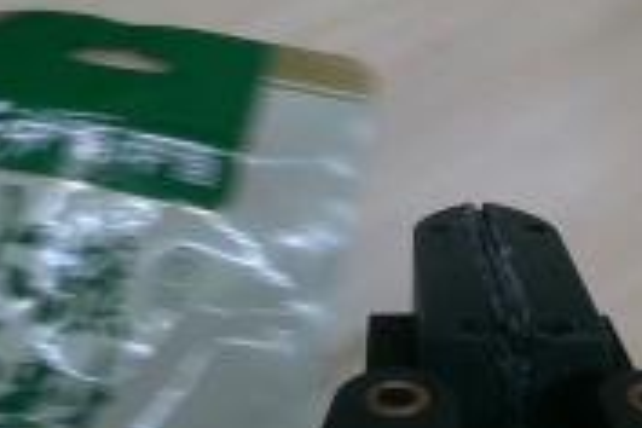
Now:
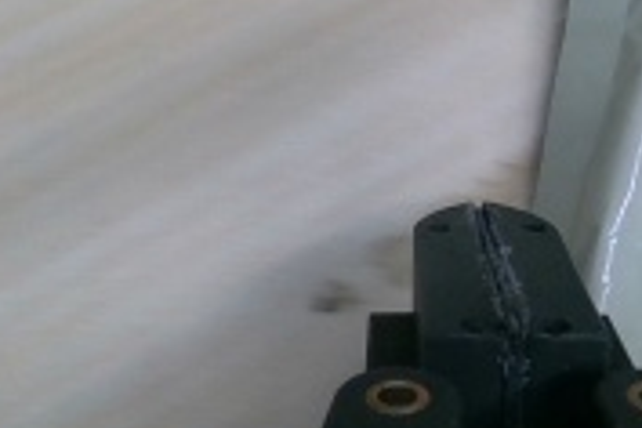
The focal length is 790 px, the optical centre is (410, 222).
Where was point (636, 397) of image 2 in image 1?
on the gripper
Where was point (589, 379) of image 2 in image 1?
on the gripper
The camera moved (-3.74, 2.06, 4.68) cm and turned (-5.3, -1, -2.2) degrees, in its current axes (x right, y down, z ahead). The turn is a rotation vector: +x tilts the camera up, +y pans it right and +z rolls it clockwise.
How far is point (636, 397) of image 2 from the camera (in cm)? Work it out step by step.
Match in image 1: it moves with the camera, so can't triangulate
Depth ≈ 7.5 cm
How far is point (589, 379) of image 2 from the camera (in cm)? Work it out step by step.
Match in image 1: it moves with the camera, so can't triangulate
Depth ≈ 8.2 cm
